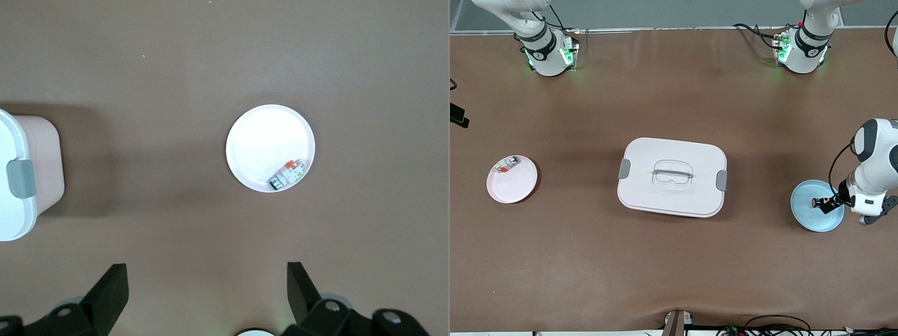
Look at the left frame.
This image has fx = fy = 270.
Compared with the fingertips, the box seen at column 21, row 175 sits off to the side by 32 cm to the left.
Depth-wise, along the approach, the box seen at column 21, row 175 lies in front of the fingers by 29 cm.
